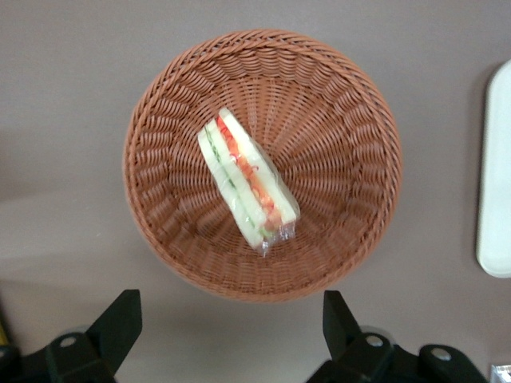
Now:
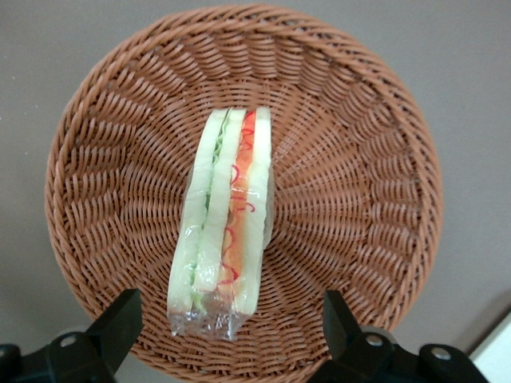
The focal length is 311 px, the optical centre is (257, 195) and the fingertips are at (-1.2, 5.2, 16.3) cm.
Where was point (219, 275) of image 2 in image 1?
[264, 213]
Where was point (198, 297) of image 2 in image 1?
[262, 229]
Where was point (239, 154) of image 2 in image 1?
[228, 146]
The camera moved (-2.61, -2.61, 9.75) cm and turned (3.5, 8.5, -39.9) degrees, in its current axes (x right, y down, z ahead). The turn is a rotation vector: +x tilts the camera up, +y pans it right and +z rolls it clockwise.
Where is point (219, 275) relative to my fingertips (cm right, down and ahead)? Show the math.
In image 1: (264, 213)
Lens distortion: small
Corrected for the turn = (264, 213) rotated by (-3.5, -8.5, 39.9) degrees = (201, 216)
Parallax in y = 216 - 275 = -59 px
Pixels from centre = 216 - 195 = 21 px
Depth = (focal length × move down - pixels from centre × move ahead) / parallax = (311 × (-2.61) - 21 × 9.75) / (-59) = (-811.71 - 204.75) / (-59) = -1016.46 / (-59) = 17.2 cm
Right of the camera = (x - centre x) × depth / focal length = (219 - 257) × 17.2 / 311 = -2.1 cm
Down from the camera = (y - centre y) × depth / focal length = (275 - 195) × 17.2 / 311 = 4.4 cm
Offset = (right, down, depth) - fingertips = (-2.1, 4.4, 17.2) - (-1.2, 5.2, 16.3) = (-0.9, -0.8, 0.9) cm
Between the fingers? maybe
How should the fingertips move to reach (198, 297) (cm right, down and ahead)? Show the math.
In image 1: (262, 229)
Lens distortion: small
Corrected for the turn = (262, 229) rotated by (-3.5, -8.5, 39.9) degrees = (189, 227)
Parallax in y = 227 - 297 = -70 px
Pixels from centre = 227 - 195 = 32 px
Depth = (focal length × move down - pixels from centre × move ahead) / parallax = (311 × (-2.61) - 32 × 9.75) / (-70) = (-811.71 - 312) / (-70) = -1123.71 / (-70) = 16.1 cm
Right of the camera = (x - centre x) × depth / focal length = (198 - 257) × 16.1 / 311 = -3.1 cm
Down from the camera = (y - centre y) × depth / focal length = (297 - 195) × 16.1 / 311 = 5.3 cm
Offset = (right, down, depth) - fingertips = (-3.1, 5.3, 16.1) - (-1.2, 5.2, 16.3) = (-1.9, 0.1, -0.2) cm
Between the fingers? yes
